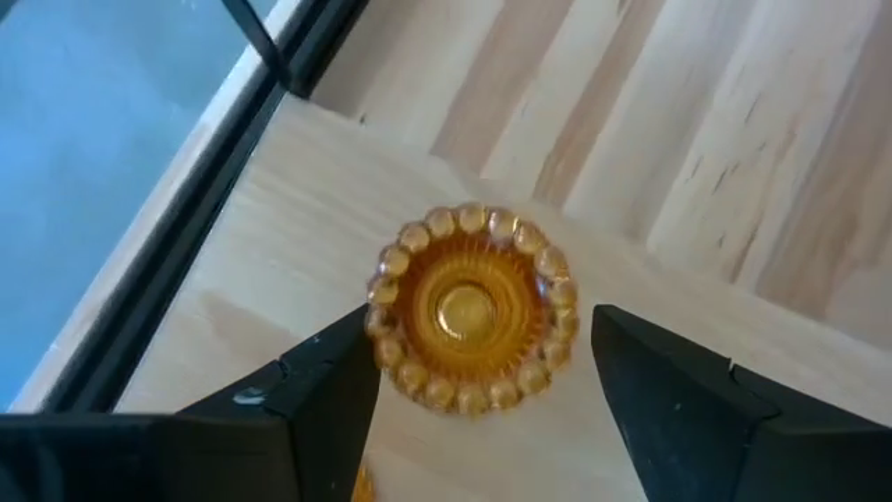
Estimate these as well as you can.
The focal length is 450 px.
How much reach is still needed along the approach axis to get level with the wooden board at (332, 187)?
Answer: 7.6 cm more.
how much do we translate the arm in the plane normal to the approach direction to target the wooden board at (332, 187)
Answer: Correction is 5.5 cm to the left and 2.1 cm up.
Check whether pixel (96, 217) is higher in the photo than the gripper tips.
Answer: Yes.
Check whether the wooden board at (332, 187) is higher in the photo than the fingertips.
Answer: Yes.
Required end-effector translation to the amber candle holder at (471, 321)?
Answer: Head 0.5 cm to the left, 1.0 cm up and 1.2 cm back.
